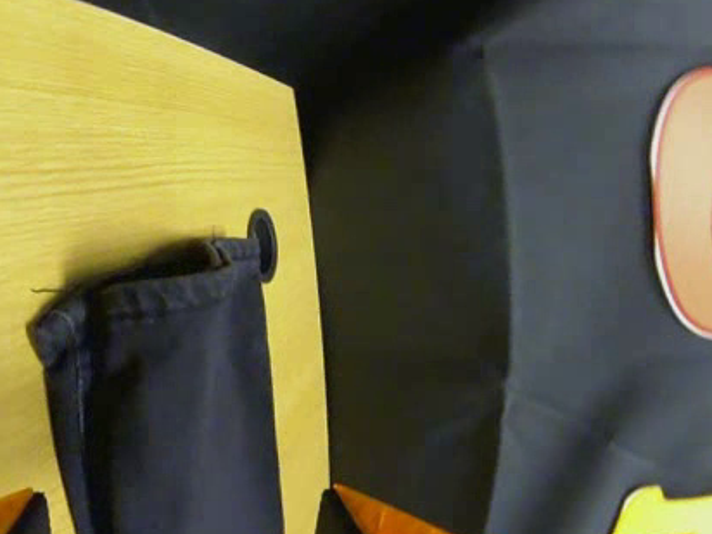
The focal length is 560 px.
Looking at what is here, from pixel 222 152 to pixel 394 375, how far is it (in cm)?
29.3

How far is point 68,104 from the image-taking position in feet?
0.621

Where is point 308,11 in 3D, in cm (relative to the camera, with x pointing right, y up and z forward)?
(-3.1, 27.7, 47.9)

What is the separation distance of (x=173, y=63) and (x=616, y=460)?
1.817 ft

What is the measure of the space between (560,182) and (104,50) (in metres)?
0.378

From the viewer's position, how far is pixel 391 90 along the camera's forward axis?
1.547 ft

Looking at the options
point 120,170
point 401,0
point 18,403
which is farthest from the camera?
point 401,0

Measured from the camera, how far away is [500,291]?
1.559 feet

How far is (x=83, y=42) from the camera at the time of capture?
20.0 centimetres

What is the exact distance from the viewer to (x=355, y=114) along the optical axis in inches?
19.18

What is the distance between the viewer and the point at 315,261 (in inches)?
20.46

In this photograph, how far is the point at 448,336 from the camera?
19.42 inches

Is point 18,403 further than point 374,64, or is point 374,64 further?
point 374,64

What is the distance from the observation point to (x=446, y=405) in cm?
50.5

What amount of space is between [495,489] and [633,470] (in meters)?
0.154

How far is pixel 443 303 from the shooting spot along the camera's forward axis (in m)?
0.489

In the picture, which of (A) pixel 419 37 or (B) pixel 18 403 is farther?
(A) pixel 419 37

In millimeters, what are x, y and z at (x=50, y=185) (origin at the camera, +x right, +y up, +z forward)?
(-110, 35, 178)

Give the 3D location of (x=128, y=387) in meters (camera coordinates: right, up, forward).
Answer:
(-0.082, -0.051, 0.186)

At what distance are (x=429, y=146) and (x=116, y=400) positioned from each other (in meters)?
0.366

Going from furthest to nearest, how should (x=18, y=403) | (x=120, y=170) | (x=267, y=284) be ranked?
(x=267, y=284)
(x=120, y=170)
(x=18, y=403)

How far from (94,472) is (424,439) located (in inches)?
15.23

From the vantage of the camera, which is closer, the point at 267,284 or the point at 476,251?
the point at 267,284
